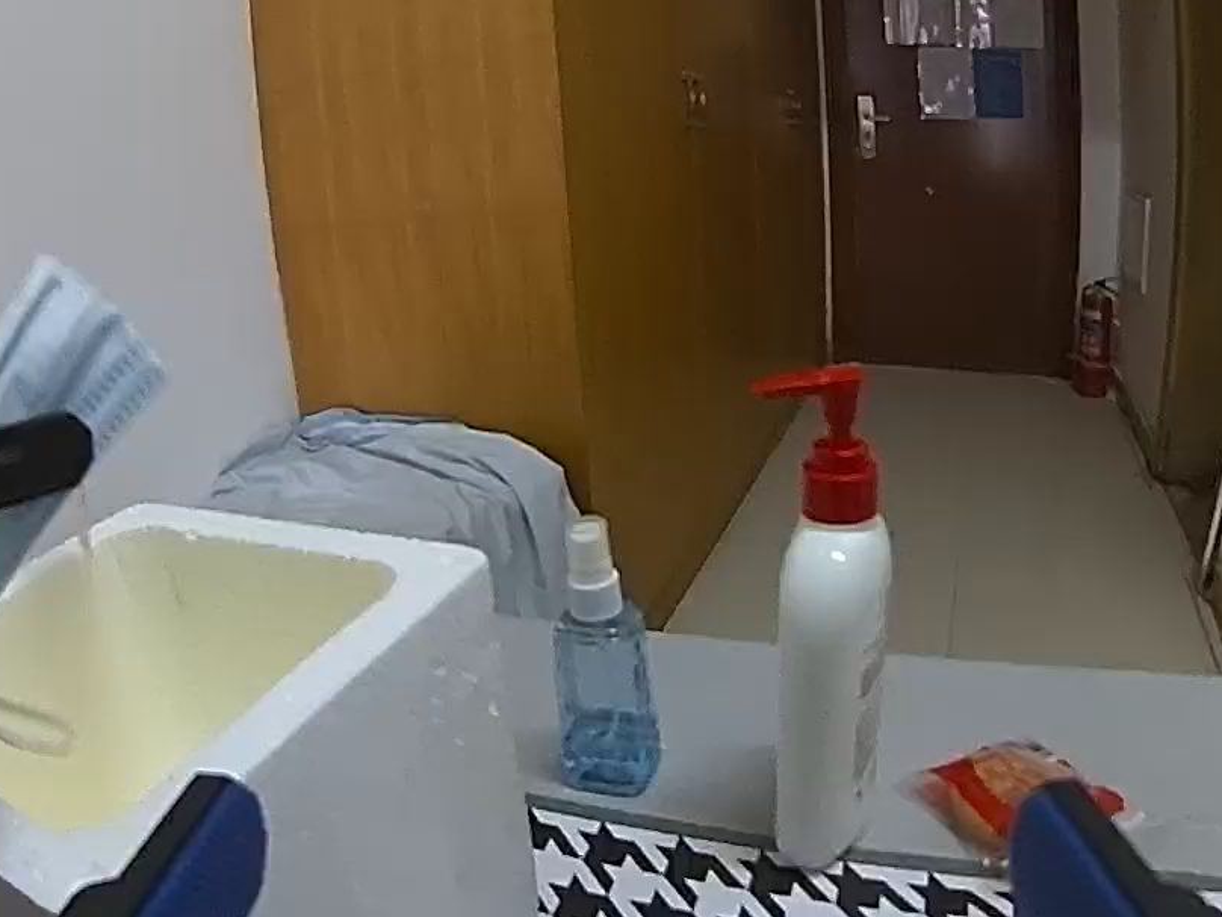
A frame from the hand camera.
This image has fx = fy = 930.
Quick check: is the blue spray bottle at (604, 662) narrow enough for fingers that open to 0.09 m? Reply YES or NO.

YES

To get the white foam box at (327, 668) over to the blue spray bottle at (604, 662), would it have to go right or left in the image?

right

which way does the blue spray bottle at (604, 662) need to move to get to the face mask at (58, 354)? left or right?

left

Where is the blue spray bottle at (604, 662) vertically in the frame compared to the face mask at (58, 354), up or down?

down

